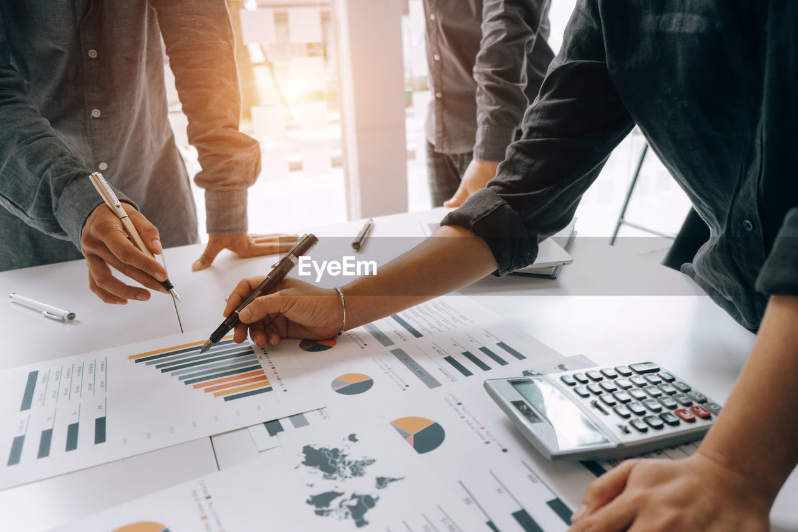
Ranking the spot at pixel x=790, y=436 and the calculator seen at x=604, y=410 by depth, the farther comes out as the calculator seen at x=604, y=410.
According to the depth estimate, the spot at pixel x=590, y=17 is 66.1 cm from the camera.
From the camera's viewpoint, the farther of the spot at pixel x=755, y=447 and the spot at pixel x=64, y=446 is the spot at pixel x=64, y=446.
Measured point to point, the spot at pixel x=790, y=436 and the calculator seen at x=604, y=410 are 12.9 cm apart.
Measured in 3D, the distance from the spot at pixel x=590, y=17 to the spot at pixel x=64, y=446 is 62.1 cm.
